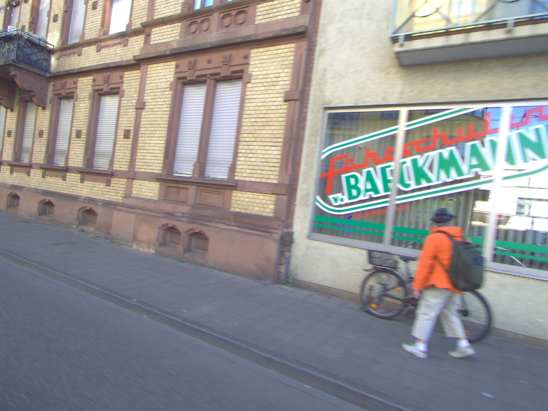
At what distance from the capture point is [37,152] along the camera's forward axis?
11.3m

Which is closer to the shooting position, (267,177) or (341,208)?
(341,208)

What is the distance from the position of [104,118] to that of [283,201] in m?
6.64

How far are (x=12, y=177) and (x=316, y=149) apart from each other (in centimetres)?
1159

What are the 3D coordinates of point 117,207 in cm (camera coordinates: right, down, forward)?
(-393, 6, 853)

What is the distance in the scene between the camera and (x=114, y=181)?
9.11 m

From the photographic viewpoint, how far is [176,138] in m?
8.08

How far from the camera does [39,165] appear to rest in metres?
11.2

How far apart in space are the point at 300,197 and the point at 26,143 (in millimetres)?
11082

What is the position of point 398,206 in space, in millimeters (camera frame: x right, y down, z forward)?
(2112, 8, 5707)

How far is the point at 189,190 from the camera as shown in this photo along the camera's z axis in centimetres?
748

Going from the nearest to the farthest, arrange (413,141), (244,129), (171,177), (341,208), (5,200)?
(413,141)
(341,208)
(244,129)
(171,177)
(5,200)

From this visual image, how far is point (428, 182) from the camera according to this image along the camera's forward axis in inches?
208

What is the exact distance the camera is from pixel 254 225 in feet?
21.3

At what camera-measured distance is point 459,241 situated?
373cm

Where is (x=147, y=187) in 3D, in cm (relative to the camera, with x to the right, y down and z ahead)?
(-307, -43, 821)

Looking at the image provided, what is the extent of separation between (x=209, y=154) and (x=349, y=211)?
344 centimetres

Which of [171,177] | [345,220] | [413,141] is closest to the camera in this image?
[413,141]

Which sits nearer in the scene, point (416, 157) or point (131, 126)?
point (416, 157)

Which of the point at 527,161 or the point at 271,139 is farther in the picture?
the point at 271,139

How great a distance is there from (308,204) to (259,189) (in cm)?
100

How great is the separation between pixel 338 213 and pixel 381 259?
1206mm

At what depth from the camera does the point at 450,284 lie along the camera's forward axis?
3622mm
